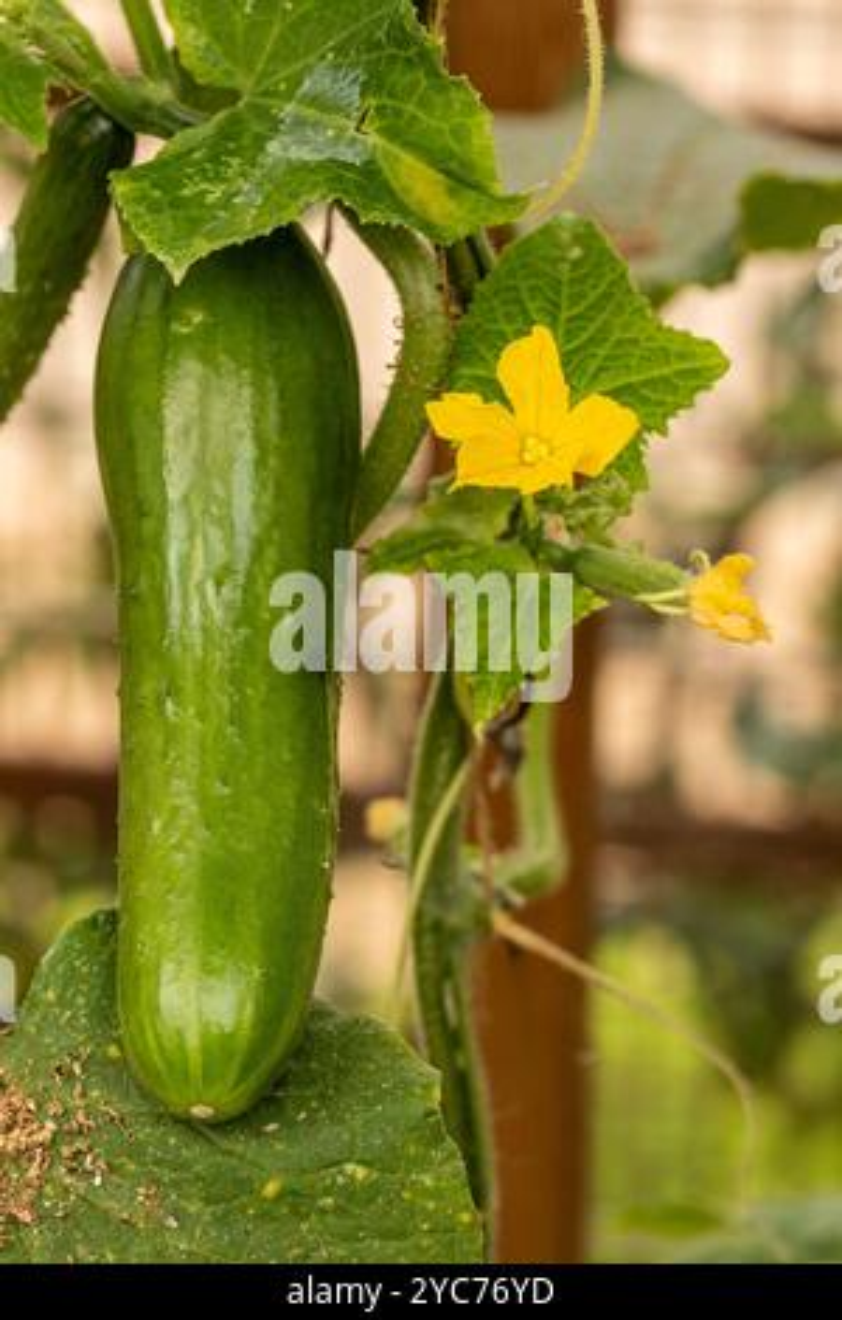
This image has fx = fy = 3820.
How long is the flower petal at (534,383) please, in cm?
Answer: It's about 2.0 centimeters long.
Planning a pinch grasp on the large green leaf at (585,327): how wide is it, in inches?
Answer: About 2.0 inches.
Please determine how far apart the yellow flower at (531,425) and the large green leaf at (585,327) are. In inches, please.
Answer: Close to 1.2 inches.
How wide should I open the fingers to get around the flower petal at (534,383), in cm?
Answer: Close to 1.2 centimeters.
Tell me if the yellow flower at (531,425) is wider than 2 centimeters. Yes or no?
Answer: Yes.
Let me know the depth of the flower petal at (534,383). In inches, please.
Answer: It's 29.1 inches away.
